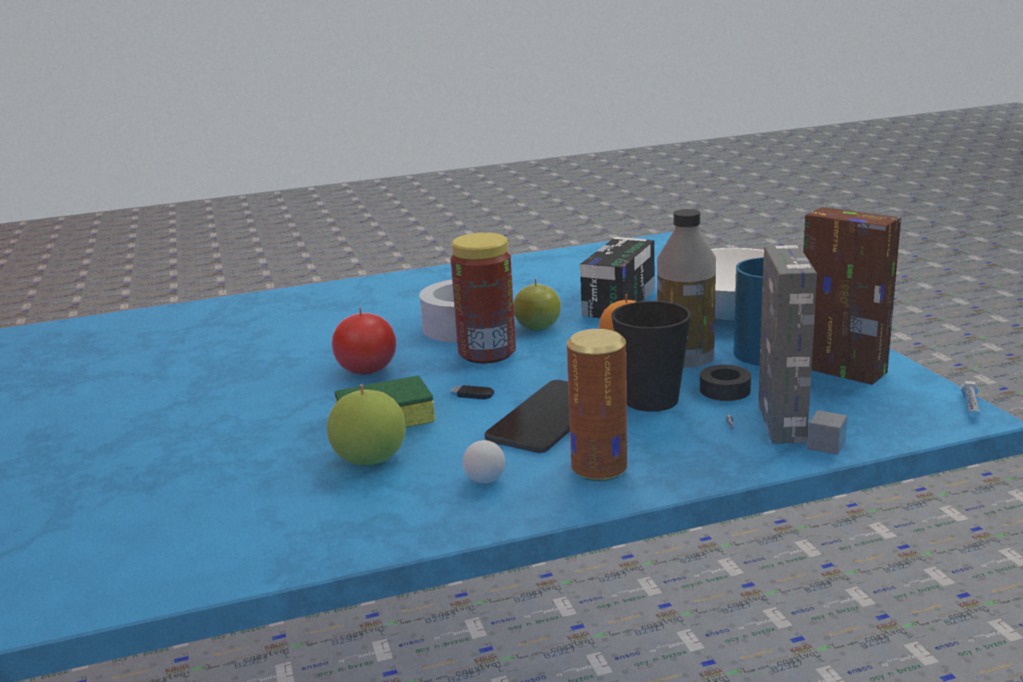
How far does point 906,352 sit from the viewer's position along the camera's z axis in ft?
9.684

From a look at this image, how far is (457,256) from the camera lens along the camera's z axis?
119.0 centimetres

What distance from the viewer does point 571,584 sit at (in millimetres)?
1998

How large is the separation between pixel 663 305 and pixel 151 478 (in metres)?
0.552

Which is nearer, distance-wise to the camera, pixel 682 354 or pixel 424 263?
pixel 682 354

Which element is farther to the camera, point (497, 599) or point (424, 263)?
point (424, 263)

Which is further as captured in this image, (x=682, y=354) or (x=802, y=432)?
(x=682, y=354)

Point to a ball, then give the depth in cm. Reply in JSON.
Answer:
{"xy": [483, 461], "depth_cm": 93.9}

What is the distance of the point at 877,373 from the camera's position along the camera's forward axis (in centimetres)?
111.9

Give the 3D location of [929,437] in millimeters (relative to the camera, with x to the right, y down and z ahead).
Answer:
(405, 93, 999)

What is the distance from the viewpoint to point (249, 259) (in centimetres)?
418.6

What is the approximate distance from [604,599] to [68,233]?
3.703 meters

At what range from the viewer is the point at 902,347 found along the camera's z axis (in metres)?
2.986

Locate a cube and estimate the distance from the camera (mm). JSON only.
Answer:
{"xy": [827, 432], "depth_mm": 972}

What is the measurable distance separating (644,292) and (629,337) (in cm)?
36.0

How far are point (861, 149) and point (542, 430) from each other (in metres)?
4.941

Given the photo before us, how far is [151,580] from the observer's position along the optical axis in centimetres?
84.4

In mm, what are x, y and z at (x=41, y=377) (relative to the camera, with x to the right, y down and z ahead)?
(-577, 45, 1265)

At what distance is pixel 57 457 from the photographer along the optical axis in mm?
1059
